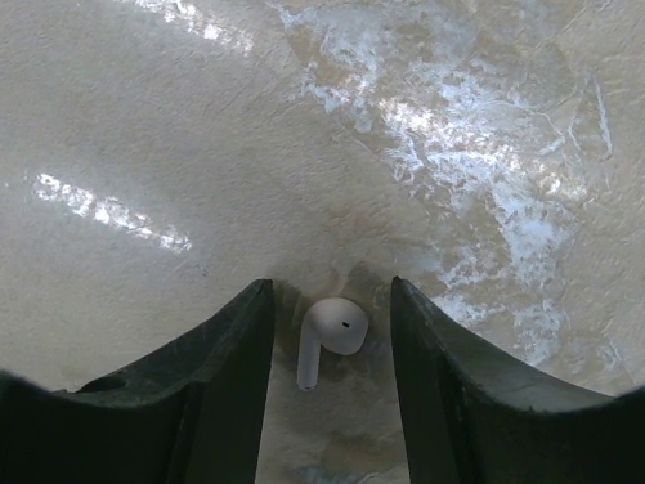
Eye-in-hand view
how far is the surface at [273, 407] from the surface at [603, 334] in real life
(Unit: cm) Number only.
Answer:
10.5
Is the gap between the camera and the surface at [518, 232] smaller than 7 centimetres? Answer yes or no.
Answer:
no
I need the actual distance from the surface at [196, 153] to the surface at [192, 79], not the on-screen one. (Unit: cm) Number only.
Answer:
2.1
